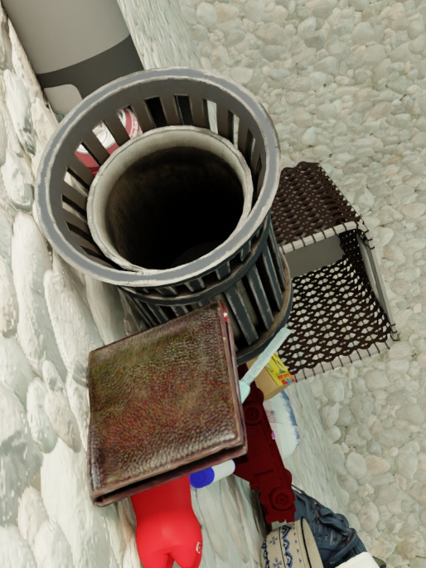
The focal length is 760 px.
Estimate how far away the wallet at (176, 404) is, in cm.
46.9
